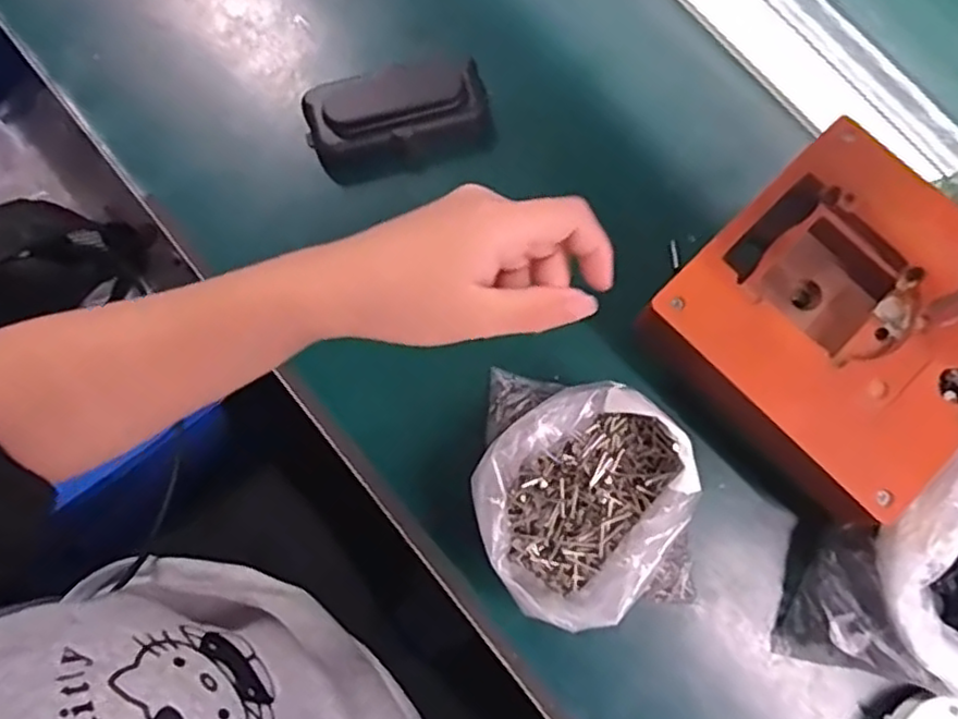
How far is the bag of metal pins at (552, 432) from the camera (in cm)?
36.7
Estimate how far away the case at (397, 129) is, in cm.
43.5
